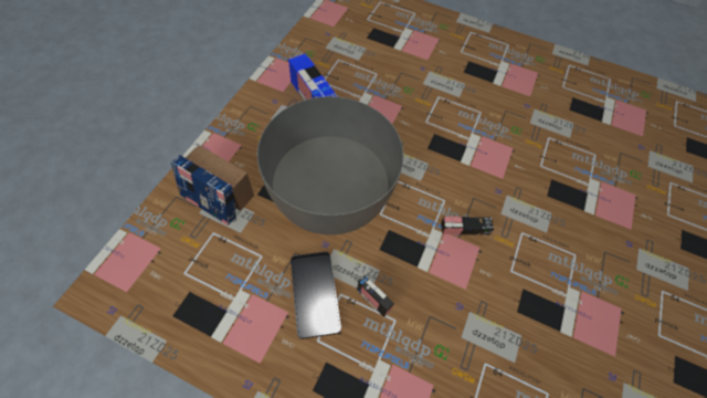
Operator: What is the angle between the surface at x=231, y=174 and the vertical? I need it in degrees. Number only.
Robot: 90
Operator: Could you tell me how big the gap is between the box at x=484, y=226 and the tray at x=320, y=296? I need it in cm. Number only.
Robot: 18.0
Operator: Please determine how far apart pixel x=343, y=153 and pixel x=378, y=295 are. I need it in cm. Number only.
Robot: 27.0
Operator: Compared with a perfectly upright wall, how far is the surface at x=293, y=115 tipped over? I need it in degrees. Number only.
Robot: 4
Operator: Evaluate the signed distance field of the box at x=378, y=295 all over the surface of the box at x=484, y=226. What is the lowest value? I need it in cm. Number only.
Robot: 14.8
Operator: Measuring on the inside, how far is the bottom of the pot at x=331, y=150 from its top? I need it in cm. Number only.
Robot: 8.7
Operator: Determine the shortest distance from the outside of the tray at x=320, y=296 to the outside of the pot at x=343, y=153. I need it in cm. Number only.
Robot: 2.8
